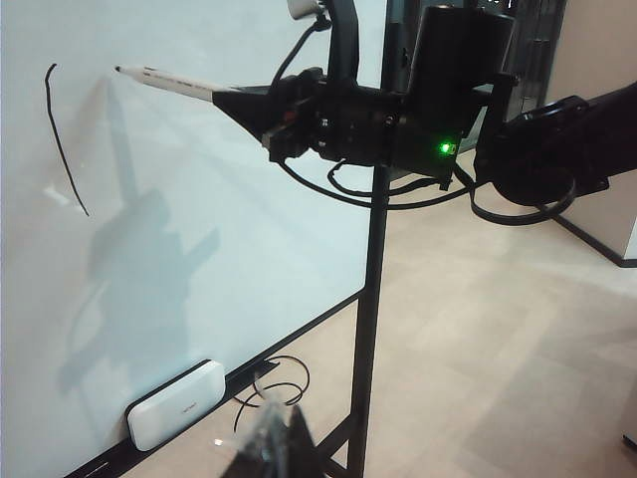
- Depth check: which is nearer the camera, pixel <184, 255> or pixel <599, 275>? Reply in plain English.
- That would be pixel <184, 255>.
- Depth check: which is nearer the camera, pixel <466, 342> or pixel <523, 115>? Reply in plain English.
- That would be pixel <523, 115>.
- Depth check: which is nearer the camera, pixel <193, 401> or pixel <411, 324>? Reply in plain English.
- That would be pixel <193, 401>.
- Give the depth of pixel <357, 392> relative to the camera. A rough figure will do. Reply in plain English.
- The camera is 104 cm from pixel <357, 392>.
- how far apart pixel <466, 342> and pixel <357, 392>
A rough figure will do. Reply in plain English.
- About 96 cm, straight-line.
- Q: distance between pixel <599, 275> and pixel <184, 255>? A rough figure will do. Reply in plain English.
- My estimate is 246 cm.
